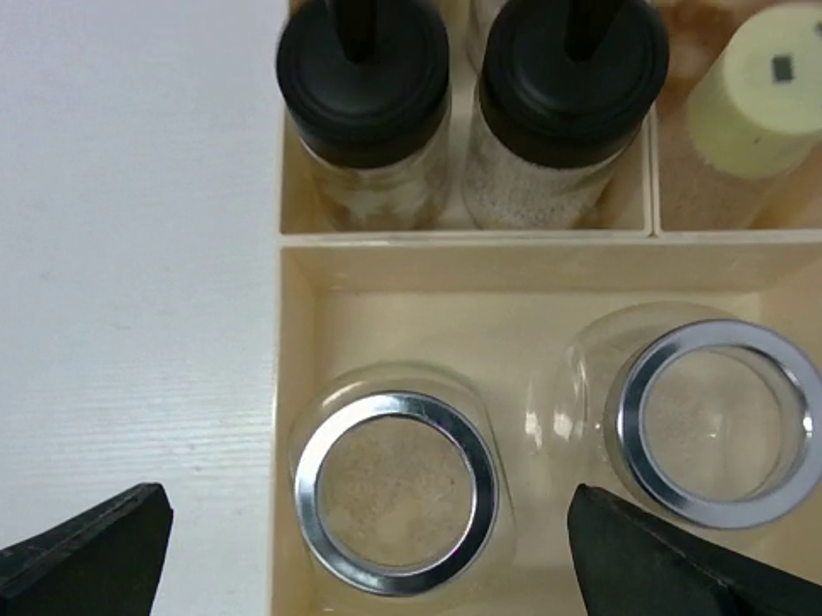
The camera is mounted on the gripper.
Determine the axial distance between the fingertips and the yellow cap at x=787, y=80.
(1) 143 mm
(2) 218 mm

1

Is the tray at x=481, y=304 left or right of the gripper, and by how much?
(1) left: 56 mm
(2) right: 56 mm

2

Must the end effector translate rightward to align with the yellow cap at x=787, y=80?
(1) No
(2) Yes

2

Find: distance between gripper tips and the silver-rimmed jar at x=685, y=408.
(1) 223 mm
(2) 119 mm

1

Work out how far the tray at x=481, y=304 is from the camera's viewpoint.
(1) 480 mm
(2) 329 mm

2

